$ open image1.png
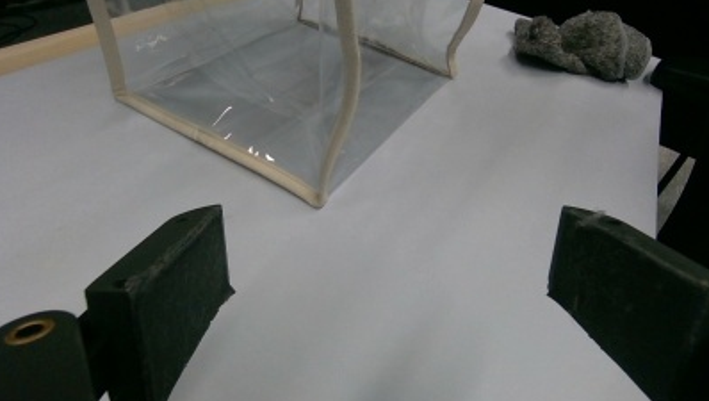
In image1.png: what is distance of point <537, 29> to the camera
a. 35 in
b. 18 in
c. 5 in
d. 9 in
b
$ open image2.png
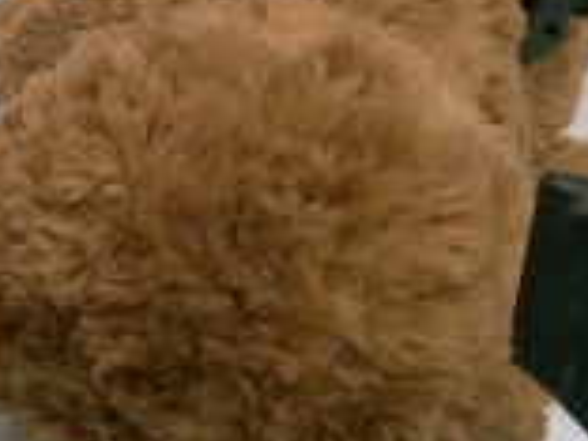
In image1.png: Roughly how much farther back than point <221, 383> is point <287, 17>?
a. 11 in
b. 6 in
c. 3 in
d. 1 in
a
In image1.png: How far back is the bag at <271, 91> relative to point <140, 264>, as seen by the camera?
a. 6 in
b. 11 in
b
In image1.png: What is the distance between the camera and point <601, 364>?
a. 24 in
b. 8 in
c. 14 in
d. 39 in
b
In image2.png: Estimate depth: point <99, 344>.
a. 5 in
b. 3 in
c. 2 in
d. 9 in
a
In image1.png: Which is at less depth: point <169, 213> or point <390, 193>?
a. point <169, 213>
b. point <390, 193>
a
